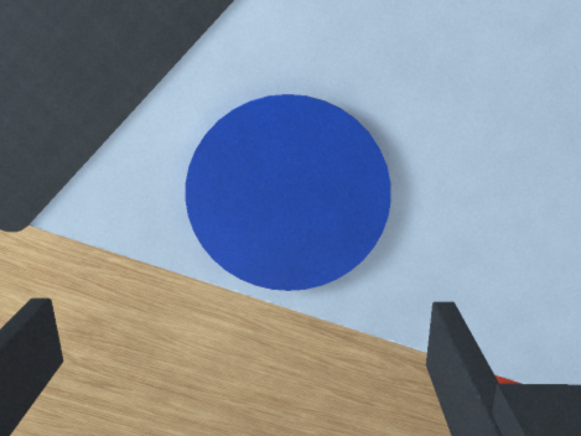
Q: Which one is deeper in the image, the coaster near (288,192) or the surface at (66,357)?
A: the surface at (66,357)
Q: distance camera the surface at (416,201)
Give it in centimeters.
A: 22.0 cm
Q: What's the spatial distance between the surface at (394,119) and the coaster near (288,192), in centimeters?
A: 5.4 cm
